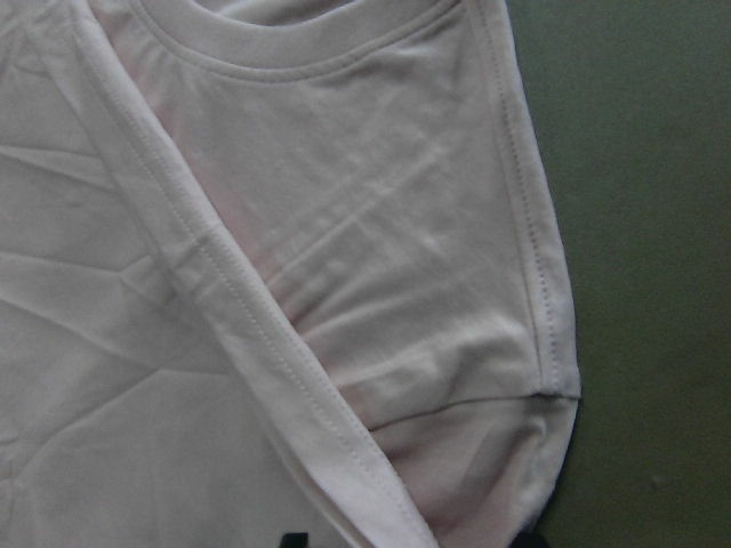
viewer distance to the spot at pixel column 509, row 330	15.2 cm.
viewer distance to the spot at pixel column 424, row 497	15.2 cm.
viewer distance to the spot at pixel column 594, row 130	15.5 cm.
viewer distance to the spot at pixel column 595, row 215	15.1 cm.
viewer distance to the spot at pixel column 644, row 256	14.6 cm.
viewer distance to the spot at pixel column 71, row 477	18.5 cm.
